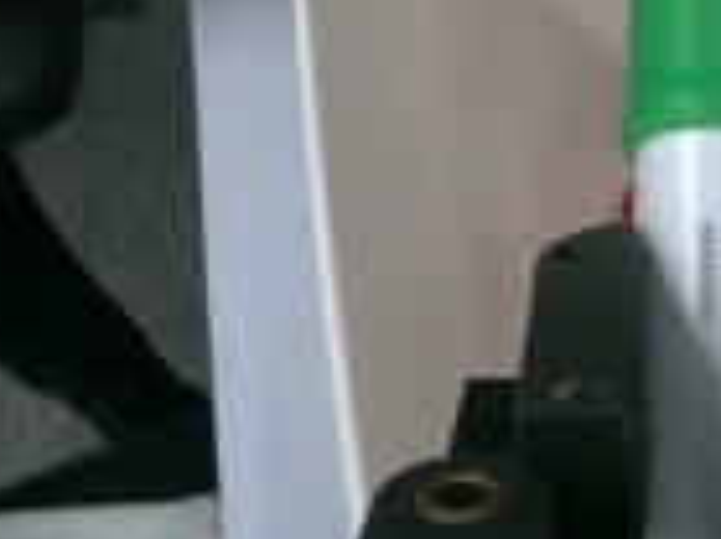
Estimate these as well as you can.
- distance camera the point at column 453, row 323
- 16.8 cm.
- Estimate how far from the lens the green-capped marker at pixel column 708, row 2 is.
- 10.1 cm.
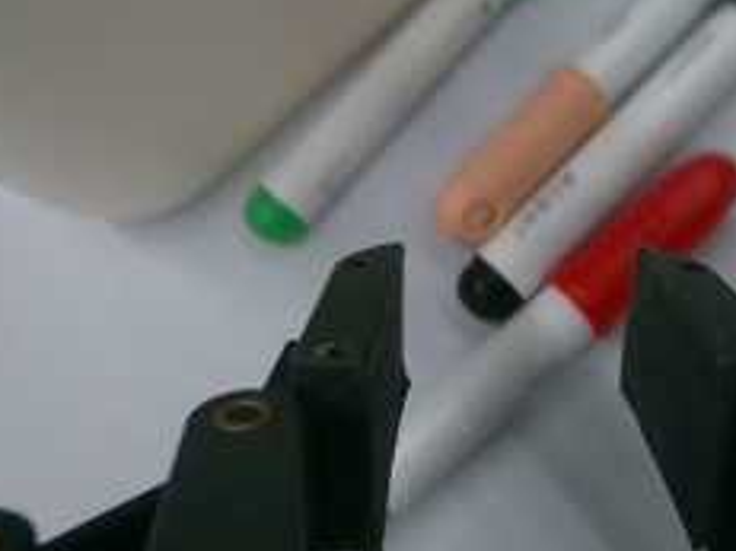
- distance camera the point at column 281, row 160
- 16.8 cm.
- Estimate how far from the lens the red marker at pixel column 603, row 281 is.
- 13.8 cm.
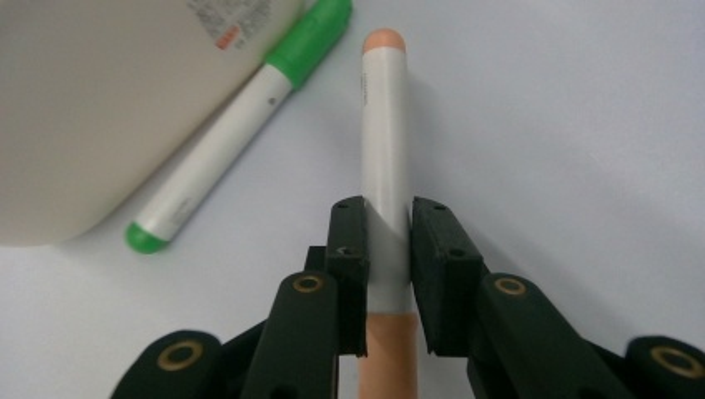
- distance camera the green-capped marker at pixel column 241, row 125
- 14.4 cm.
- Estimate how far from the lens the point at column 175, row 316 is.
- 13.9 cm.
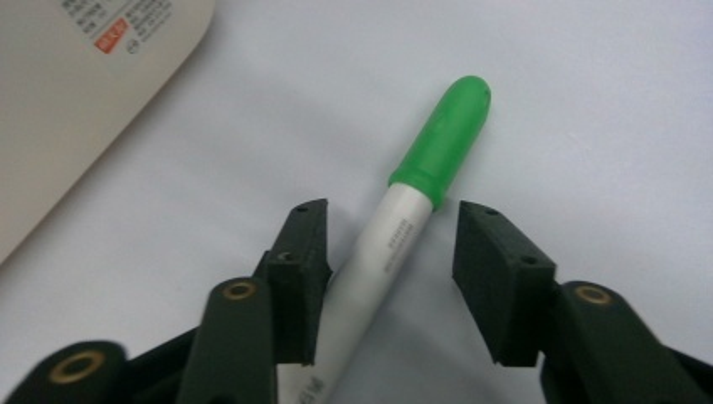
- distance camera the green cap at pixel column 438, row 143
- 11.2 cm.
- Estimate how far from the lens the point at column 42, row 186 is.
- 9.6 cm.
